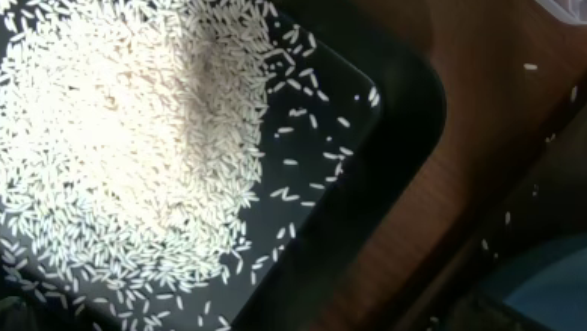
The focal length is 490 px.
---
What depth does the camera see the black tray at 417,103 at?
~8.1 inches

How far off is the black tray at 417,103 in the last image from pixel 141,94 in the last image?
~4.5 inches

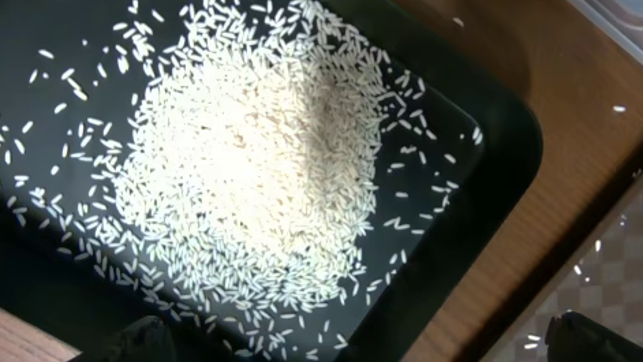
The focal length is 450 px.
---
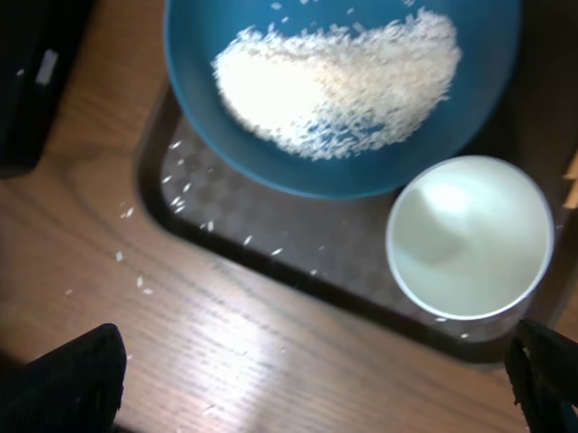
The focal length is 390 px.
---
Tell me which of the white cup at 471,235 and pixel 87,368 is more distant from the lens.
the white cup at 471,235

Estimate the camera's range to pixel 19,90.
~10.1 inches

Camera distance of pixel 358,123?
~10.3 inches

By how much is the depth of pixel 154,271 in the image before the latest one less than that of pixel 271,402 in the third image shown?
2.3 inches

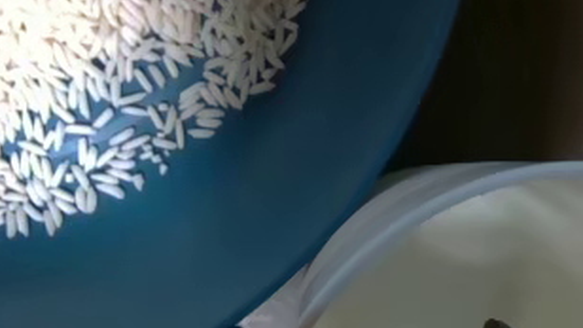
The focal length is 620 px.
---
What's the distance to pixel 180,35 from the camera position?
~5.7 inches

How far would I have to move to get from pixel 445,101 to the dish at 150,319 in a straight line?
~3.3 inches

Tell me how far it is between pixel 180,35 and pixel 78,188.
~1.7 inches

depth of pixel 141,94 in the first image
~7.9 inches

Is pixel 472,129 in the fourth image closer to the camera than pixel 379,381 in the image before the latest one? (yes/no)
yes

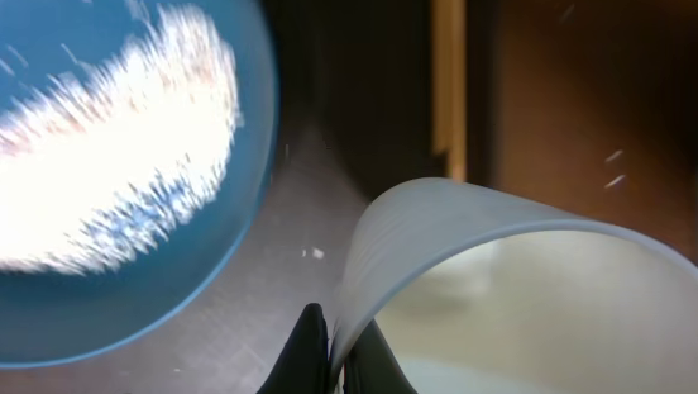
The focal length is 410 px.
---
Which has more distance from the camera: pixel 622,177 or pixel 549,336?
pixel 622,177

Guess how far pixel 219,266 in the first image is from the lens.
~8.8 inches

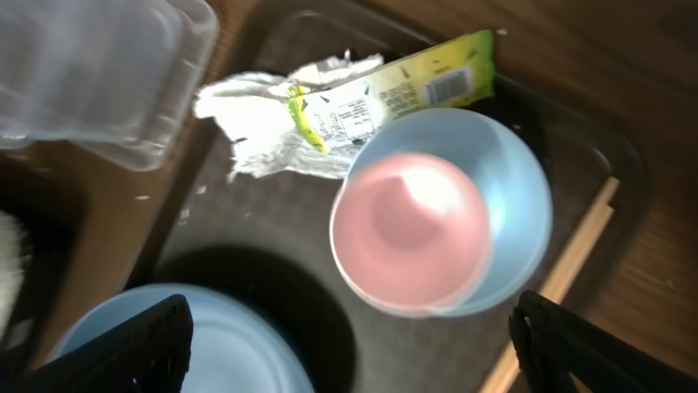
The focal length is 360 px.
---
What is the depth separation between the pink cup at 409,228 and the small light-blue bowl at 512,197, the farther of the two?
~1.8 inches

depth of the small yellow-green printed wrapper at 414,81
~8.7 inches

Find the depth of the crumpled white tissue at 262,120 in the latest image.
~9.6 inches

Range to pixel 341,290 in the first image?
~9.5 inches

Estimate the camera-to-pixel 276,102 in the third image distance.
~10.4 inches

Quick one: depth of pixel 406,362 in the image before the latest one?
~5.7 inches

